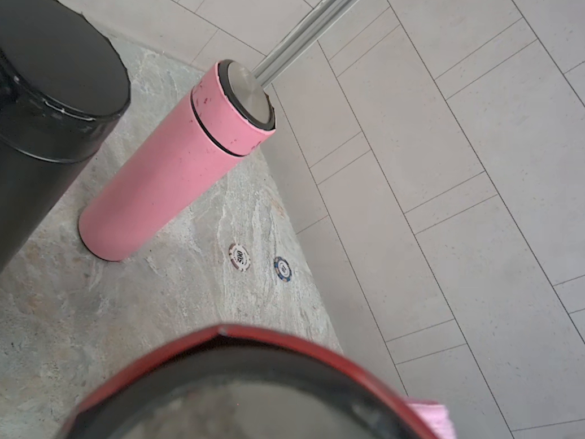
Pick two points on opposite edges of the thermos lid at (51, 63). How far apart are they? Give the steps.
Real size ~ 6.6 cm
Edges: (2, 138), (83, 16)
Apparent size = sqrt((83 - 2)**2 + (138 - 16)**2) = 146 px
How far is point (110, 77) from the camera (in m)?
0.175
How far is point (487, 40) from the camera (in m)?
0.558
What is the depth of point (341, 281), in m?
0.701
